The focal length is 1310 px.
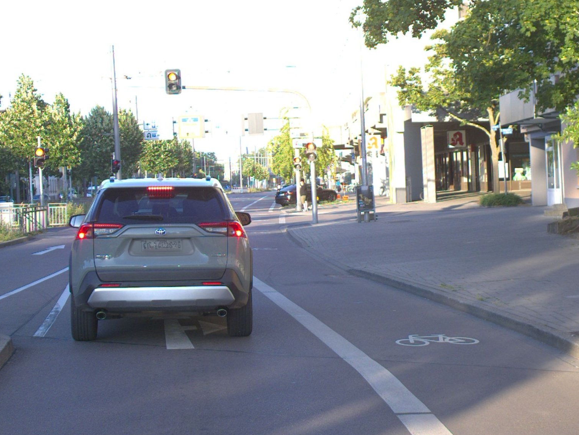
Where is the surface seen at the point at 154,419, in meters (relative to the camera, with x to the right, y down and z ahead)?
(-0.91, 1.36, 8.83)

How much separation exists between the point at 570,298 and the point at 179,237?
17.9 ft

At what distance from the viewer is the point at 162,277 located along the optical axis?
1229cm

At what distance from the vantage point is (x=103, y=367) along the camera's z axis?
37.6 feet

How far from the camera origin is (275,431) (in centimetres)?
833

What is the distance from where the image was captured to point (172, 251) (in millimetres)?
12338

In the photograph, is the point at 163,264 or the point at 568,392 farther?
the point at 163,264

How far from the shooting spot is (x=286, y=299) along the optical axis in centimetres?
1843

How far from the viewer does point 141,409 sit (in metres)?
9.31

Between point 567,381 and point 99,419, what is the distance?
3.78 metres

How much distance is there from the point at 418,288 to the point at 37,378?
30.3ft

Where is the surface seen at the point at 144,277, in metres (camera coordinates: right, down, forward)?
(-1.37, 0.56, 12.30)

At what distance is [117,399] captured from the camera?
388 inches

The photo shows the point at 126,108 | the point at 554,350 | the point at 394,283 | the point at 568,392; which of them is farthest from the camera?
the point at 126,108

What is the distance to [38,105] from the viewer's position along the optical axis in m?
58.1

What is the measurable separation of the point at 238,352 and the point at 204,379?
1713 mm

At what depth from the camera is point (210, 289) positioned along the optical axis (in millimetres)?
12326

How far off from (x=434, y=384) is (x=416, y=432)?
1873 mm

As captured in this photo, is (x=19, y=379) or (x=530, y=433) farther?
(x=19, y=379)

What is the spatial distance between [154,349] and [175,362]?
1.01 m

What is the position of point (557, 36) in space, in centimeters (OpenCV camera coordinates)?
(523, -351, 2553)

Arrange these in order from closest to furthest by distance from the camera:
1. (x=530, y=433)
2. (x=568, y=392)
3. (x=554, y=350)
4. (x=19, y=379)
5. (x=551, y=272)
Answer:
1. (x=530, y=433)
2. (x=568, y=392)
3. (x=19, y=379)
4. (x=554, y=350)
5. (x=551, y=272)

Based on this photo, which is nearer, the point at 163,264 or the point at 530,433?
the point at 530,433
